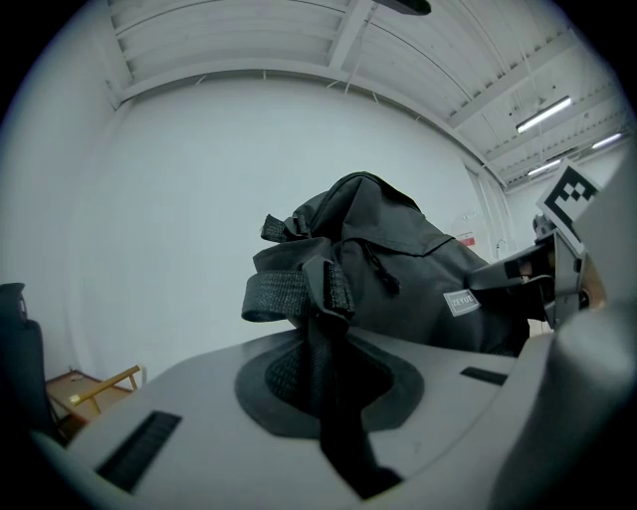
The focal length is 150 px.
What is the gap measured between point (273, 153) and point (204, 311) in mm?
812

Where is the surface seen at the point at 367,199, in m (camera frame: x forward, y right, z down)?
(0.184, 0.062, -0.070)

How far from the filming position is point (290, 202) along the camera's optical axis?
667 millimetres

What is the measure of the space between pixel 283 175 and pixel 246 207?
24.3 cm

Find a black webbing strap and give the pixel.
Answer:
(323, 339)

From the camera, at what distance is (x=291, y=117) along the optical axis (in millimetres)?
778

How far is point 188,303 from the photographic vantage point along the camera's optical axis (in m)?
0.472

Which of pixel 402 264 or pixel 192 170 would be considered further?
pixel 192 170

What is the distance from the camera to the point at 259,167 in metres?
0.658

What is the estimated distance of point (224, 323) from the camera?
19.76 inches

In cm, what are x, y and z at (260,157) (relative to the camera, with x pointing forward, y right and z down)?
(67.0, -30.7, -49.4)

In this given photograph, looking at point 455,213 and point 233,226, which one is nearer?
point 233,226

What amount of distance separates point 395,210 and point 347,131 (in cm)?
102.9

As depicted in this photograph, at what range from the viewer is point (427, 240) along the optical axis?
0.207 meters

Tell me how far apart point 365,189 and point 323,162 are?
28.31 inches

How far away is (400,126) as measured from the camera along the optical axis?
3.659 feet

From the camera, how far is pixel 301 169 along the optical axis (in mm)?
717

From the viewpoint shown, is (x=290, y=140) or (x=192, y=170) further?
(x=290, y=140)
